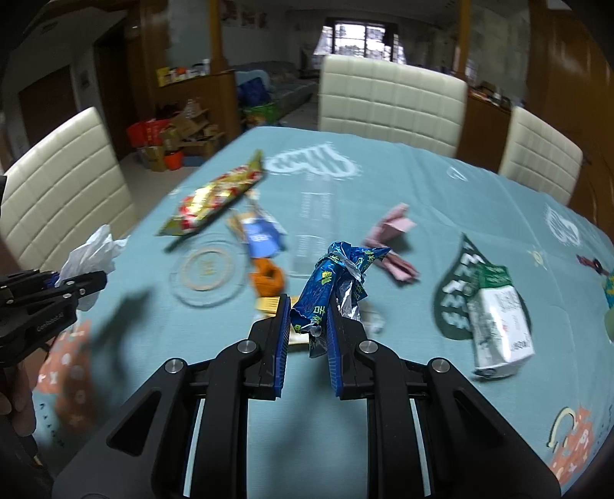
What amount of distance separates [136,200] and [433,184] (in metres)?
2.225

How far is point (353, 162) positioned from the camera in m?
0.396

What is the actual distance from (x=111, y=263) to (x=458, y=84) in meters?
0.761

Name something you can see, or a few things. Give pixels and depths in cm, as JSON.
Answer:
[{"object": "teal tablecloth", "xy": [422, 200], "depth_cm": 32.2}, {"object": "crinkled blue foil wrapper", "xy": [330, 284], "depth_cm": 12.1}, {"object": "white-and-green packet", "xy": [499, 323], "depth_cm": 14.1}]

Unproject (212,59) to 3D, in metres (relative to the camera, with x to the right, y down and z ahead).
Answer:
(-0.859, -1.702, 1.528)

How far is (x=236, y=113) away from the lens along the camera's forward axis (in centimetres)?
196.6

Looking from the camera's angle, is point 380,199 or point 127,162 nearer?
point 380,199

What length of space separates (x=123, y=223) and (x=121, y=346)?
0.529 meters

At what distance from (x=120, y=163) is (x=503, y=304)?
377.1 centimetres

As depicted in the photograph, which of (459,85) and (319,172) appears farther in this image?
(459,85)

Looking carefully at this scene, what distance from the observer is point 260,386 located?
6.1 centimetres

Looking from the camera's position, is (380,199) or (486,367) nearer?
(486,367)

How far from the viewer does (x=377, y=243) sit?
0.734 ft

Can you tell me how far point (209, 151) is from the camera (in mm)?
1963

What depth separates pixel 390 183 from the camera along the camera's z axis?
35.0 cm

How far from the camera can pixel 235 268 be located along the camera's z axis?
233 mm

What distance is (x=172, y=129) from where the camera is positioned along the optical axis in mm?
1786

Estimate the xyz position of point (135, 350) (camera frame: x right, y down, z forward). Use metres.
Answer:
(-0.160, 0.097, 0.162)
